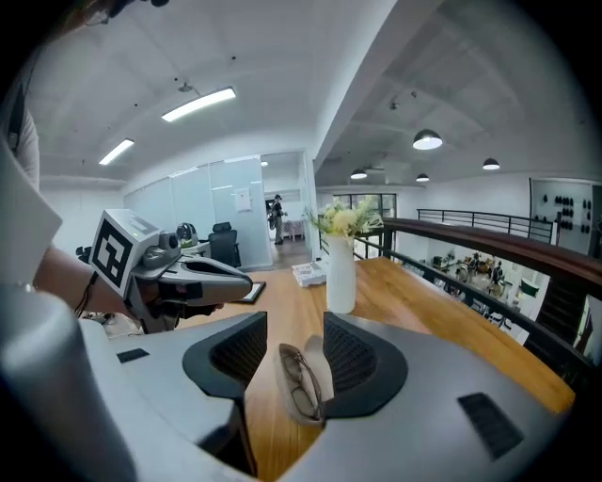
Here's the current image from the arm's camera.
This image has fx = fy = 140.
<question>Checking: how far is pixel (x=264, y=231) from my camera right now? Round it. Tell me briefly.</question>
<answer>About 2.9 meters.</answer>
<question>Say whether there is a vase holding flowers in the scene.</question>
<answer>Yes, a white one.</answer>
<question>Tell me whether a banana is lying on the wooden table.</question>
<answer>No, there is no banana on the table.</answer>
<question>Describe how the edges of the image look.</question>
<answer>The view is a wide fisheye one, with curved distortion and dark corners.</answer>
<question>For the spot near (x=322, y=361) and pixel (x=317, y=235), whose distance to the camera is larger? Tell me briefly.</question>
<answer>Pixel (x=317, y=235).</answer>
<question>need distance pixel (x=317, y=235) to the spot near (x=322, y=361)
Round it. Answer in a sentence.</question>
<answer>It comes to 2.8 meters.</answer>
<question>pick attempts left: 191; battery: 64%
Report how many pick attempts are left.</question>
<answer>There are 191 pick attempts left.</answer>
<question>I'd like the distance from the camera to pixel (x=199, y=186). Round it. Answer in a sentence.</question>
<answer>It's about 2.6 meters away.</answer>
